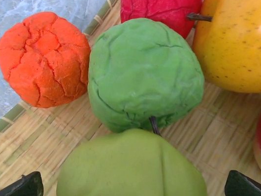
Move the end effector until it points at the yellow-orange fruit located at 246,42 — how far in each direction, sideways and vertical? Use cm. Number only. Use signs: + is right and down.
5.4, -6.2
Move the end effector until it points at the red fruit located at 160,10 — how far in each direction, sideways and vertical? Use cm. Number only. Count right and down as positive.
1.6, -7.7
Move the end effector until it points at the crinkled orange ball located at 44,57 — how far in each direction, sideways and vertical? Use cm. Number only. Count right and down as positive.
-5.3, -5.2
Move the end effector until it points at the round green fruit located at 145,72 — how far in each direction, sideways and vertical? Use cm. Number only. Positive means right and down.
0.5, -5.0
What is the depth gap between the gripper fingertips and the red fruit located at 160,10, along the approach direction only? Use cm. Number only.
6.1
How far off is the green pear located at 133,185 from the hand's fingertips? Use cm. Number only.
2.4
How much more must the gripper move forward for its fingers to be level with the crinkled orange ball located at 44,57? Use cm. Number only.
4.5
